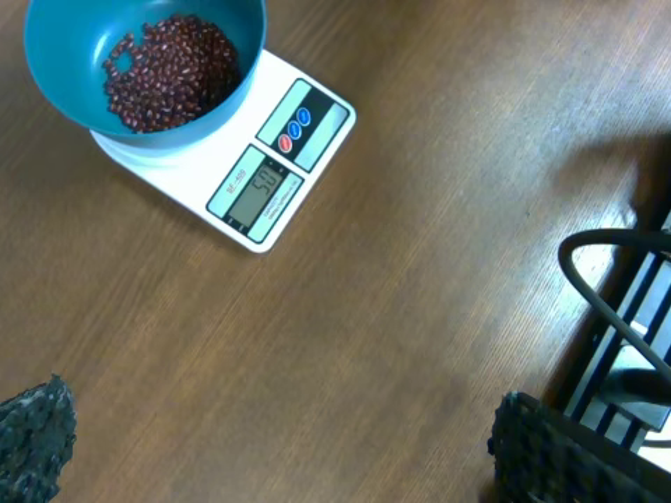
<question>Need depth of the bowl @ (74, 28) from the camera.</question>
<answer>34.9 centimetres</answer>
<question>Left or right: which way must the jaws travel to line up with the scale @ (239, 176)?</question>
<answer>left</answer>
<question>To get the bowl @ (74, 28) straight ahead of the gripper, up or down in its camera view?</question>
<answer>up</answer>
